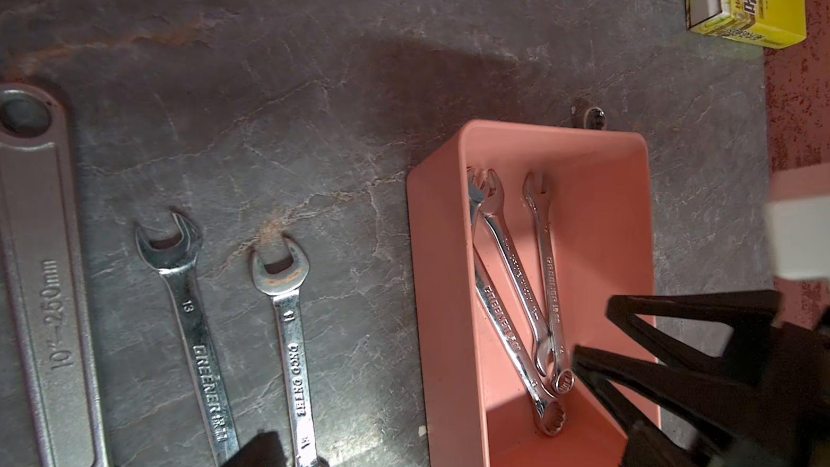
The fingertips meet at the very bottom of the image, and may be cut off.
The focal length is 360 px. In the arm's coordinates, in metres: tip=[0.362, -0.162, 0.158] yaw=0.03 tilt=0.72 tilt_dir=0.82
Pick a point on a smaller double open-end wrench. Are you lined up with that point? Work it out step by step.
Smaller double open-end wrench: at (537, 195)
Spot straight below the gripper: (329, 336)
Gap right in the picture ≈ 0.167 m
Gap up in the picture ≈ 0.093 m
Picture right, in the arm's axes = (cos(yaw), sin(yaw)) = (cos(0.03), sin(0.03)) = (1.000, 0.030)
Picture up, in the arm's axes = (-sin(yaw), cos(yaw)) = (-0.030, 1.000)
Move = gap right × picture right + gap up × picture up = 0.167 × (1.000, 0.030) + 0.093 × (-0.030, 1.000) = (0.164, 0.098) m
New position = tip + move = (0.362, -0.162) + (0.164, 0.098) = (0.526, -0.064) m
Length of the move = √(0.164² + 0.098²) = 0.191 m
Lined up (within 0.02 m)? 0.191 ≥ 0.02, so no
